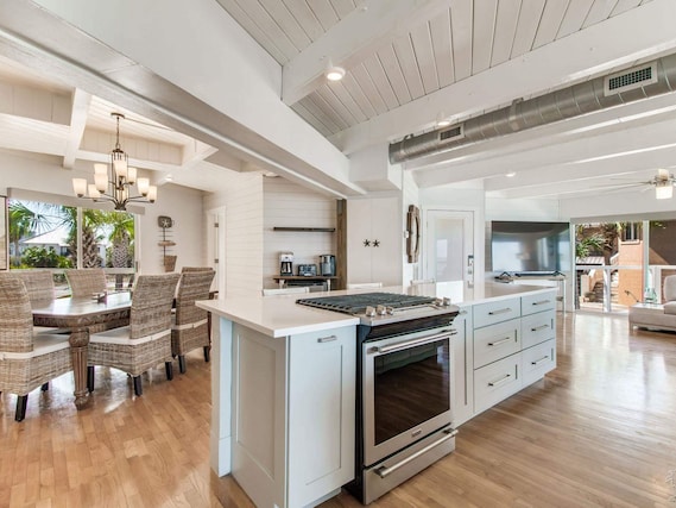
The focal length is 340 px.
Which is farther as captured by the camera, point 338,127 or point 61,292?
point 61,292

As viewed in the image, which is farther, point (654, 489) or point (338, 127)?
point (338, 127)

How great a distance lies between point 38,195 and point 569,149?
705cm

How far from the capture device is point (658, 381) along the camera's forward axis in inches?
125

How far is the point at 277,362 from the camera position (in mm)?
1532

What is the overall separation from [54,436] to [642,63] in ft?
15.3

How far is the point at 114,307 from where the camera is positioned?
306cm

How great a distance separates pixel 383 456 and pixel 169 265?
5.80 m

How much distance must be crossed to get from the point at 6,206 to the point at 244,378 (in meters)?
4.75

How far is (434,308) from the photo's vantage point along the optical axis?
199 centimetres

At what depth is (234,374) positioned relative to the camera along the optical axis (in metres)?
1.93

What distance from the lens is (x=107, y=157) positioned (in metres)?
4.68

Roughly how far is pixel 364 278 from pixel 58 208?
4674 millimetres

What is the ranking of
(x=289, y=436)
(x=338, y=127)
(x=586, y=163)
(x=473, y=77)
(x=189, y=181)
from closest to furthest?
(x=289, y=436) < (x=473, y=77) < (x=338, y=127) < (x=586, y=163) < (x=189, y=181)

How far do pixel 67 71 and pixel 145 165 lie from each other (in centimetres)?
352

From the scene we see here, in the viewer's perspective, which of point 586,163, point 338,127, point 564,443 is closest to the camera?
point 564,443

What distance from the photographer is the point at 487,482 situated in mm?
1821

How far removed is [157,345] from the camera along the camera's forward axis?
3225 mm

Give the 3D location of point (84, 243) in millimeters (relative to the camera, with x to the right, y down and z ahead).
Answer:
(-3985, -170, 5518)

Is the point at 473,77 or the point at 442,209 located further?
the point at 442,209

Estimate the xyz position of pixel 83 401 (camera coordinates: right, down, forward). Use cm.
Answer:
(-204, 118, 281)

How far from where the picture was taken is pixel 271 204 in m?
5.40

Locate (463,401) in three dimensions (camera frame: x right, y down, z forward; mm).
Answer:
(887, 1032, 2334)
